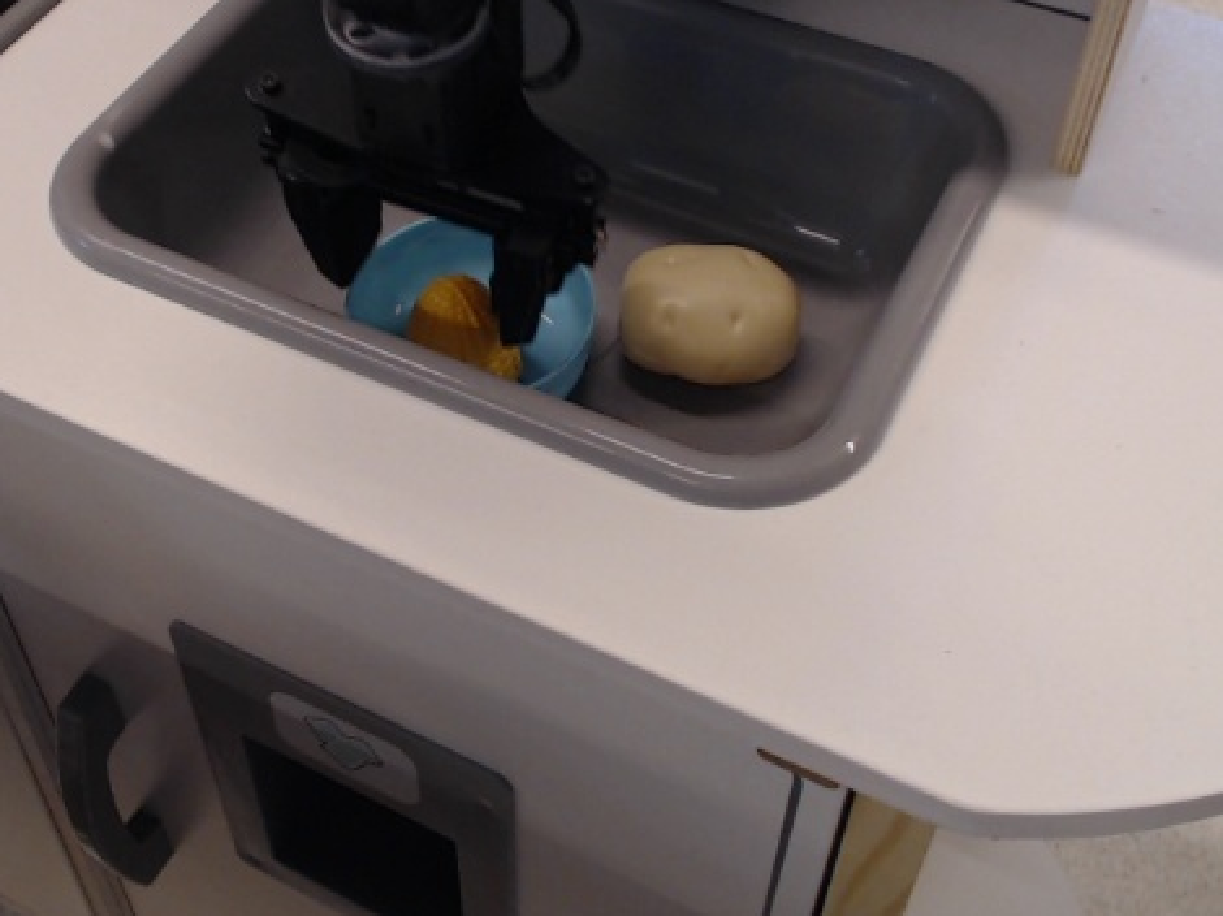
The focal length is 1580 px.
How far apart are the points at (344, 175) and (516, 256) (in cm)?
5.7
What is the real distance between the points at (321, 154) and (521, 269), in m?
0.066
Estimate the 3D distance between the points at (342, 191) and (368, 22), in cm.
8.1
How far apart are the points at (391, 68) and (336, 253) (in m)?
0.098
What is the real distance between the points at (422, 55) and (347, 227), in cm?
9.9
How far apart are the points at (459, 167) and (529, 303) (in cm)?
4.6
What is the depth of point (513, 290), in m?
0.432
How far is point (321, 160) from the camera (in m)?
0.440
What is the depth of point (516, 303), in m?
0.437
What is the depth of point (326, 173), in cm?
43.7
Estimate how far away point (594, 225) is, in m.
0.421
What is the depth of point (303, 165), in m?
0.435
